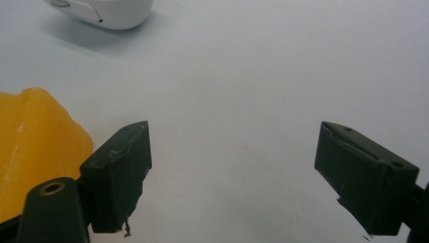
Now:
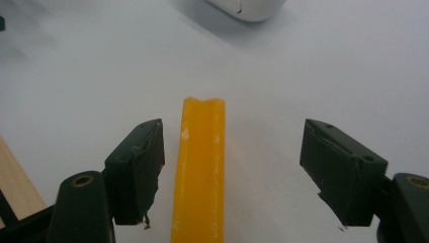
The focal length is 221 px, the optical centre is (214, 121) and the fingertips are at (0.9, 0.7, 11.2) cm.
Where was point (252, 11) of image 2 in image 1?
[117, 19]
